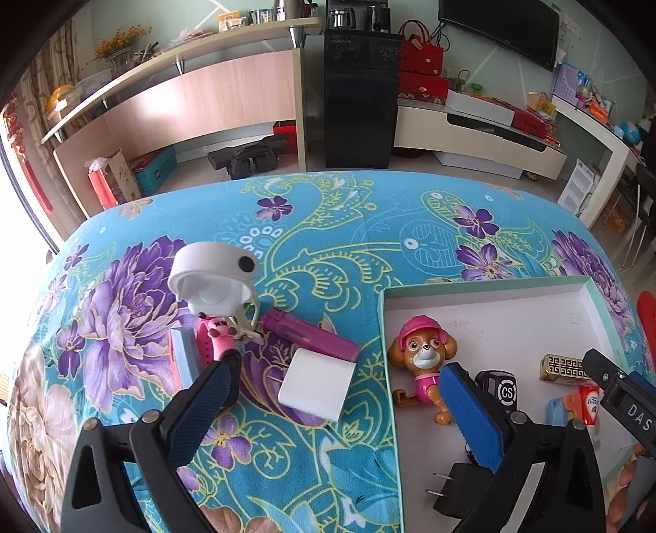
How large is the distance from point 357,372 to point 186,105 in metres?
1.469

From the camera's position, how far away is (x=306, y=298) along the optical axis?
0.716ft

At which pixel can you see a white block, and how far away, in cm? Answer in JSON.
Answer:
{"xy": [316, 383], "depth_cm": 15.4}

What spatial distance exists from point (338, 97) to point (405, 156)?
0.554 meters

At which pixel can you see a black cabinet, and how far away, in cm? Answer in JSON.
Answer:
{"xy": [361, 99], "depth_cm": 87.0}

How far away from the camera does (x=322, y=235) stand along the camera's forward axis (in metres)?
0.255

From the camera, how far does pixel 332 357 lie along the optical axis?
0.167m

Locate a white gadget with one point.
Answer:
(211, 279)

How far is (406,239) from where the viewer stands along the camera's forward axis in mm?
253

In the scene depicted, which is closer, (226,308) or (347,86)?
(226,308)

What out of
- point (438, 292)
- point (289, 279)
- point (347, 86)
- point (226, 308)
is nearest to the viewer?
point (226, 308)

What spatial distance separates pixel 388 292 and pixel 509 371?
0.130 m

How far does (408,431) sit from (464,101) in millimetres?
1443

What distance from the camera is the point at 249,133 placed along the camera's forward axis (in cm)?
125.1

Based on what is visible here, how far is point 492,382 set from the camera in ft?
0.467

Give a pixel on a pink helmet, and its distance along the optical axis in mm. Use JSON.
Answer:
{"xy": [421, 323], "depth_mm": 158}

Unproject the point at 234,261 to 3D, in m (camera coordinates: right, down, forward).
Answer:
(-0.053, -0.015, 0.129)

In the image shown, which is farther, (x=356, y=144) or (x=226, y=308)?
(x=356, y=144)

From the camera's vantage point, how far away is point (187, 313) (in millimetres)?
205

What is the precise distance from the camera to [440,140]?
41.21 inches

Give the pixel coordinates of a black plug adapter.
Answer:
[459,490]

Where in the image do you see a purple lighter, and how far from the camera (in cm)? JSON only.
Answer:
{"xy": [310, 334], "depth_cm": 19.2}

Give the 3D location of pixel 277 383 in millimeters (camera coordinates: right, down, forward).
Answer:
(-42, 71, 178)
